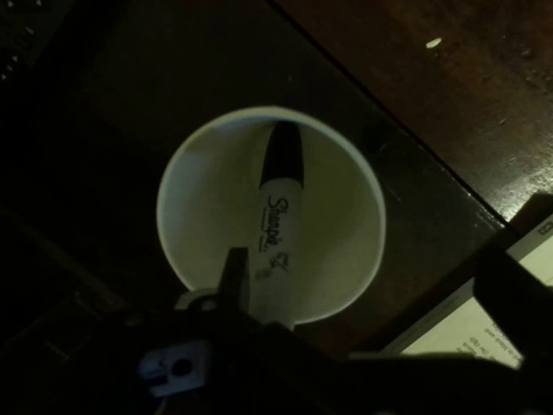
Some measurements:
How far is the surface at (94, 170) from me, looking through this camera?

Approximately 285 millimeters.

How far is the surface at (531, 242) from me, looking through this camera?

Approximately 239 millimeters.

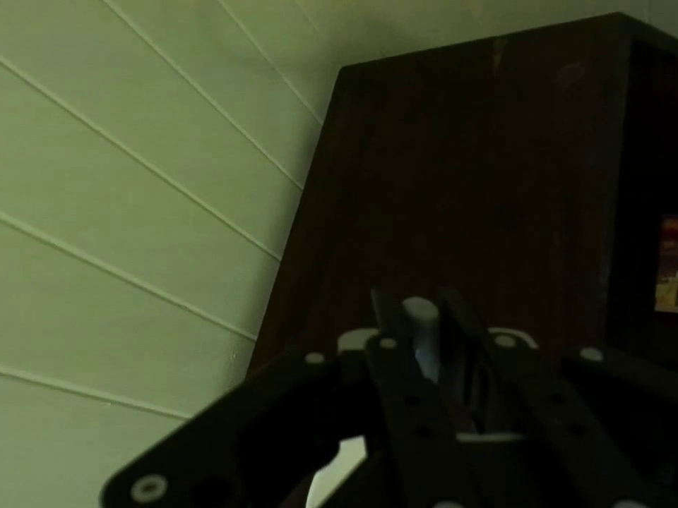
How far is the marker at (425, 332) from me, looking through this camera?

Approximately 148 millimeters.

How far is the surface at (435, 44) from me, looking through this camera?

Approximately 830 millimeters.

